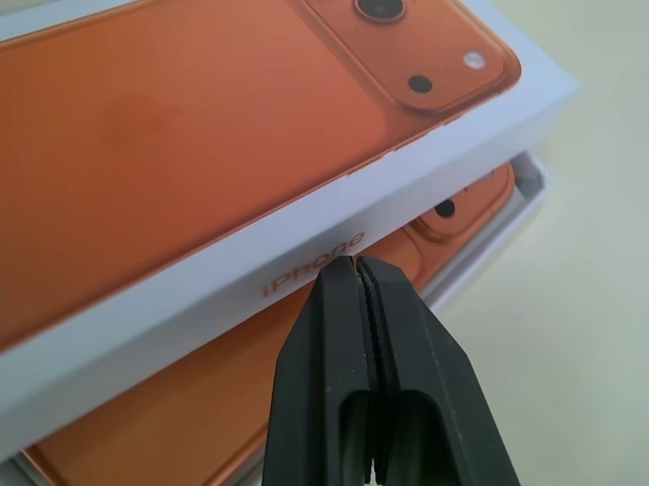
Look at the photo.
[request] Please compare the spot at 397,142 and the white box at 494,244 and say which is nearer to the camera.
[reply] The spot at 397,142, I think.
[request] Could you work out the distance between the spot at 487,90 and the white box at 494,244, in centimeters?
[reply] 5.4 centimeters or so.
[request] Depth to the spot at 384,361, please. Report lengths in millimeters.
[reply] The depth is 62 millimeters.
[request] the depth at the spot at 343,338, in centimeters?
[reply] Roughly 6.4 centimeters.
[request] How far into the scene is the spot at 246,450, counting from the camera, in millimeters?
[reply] I'd estimate 87 millimeters.
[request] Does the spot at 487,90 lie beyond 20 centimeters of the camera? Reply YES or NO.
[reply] NO.
